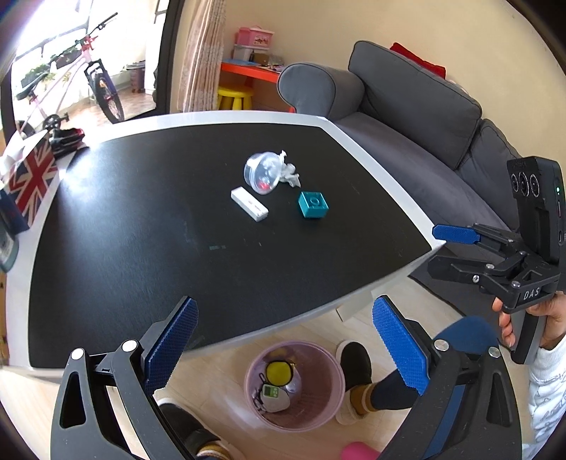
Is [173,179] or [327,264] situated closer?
[327,264]

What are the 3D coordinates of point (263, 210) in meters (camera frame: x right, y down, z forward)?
(-0.028, -0.038, 0.278)

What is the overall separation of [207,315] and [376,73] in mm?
1245

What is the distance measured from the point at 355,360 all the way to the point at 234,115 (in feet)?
2.54

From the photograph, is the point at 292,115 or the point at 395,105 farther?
the point at 395,105

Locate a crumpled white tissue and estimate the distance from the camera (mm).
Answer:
(291, 172), 334 mm

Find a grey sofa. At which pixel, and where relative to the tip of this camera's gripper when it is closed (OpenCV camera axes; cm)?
(407, 117), offset (63.1, -67.2, 73.7)

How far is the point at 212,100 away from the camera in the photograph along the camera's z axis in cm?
114.5

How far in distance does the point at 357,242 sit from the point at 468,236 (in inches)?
6.22

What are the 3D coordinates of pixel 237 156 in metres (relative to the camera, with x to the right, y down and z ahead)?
(-0.085, -0.149, 0.361)

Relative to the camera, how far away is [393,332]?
0.09 meters

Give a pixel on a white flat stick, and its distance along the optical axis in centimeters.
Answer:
(249, 203), 27.9 centimeters

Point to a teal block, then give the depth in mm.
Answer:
(313, 205), 296 mm

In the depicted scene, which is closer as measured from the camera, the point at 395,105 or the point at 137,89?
the point at 395,105

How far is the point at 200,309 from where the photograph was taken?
0.19 m

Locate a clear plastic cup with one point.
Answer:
(264, 173)

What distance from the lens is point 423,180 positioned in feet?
1.99

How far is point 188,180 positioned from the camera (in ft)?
0.96

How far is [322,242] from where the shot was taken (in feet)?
0.93

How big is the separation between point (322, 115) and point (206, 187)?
0.56m

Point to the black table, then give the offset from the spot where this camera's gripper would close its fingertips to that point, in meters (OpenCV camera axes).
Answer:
(142, 248), offset (-0.163, -0.026, 0.079)

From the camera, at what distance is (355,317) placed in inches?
28.41

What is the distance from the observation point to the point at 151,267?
0.654 ft
